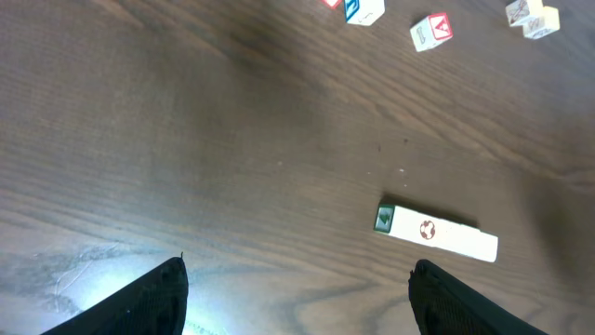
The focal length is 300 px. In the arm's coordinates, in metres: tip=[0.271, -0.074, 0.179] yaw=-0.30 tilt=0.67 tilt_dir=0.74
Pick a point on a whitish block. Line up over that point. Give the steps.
Whitish block: at (424, 229)
Where the gripper would land: (218, 225)
Offset right in the picture: about 0.202 m
Offset up in the picture: about -0.004 m
Picture right, in the arm's axes = (cos(yaw), sin(yaw)) = (cos(-0.30), sin(-0.30)) = (0.955, -0.296)
Picture up, in the arm's axes = (-sin(yaw), cos(yaw)) = (0.296, 0.955)
Move = offset right * picture right + offset up * picture up = 0.202 * (0.955, -0.296) + (-0.004) * (0.296, 0.955) = (0.192, -0.064) m
New position = tip + move = (0.271, -0.074) + (0.192, -0.064) = (0.463, -0.138) m
Distance to move = sqrt(0.192^2 + (-0.064)^2) = 0.202 m
Lined up to begin with (within 0.02 m)? 0.202 >= 0.02, so no
